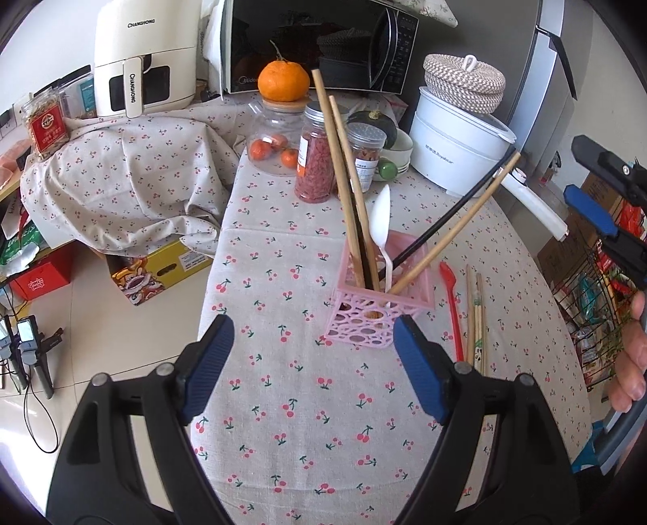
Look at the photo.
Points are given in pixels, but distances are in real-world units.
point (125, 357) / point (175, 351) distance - 0.146 m.
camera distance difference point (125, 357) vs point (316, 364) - 0.215 m.
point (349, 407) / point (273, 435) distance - 0.075 m.
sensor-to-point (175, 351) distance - 0.486 m.
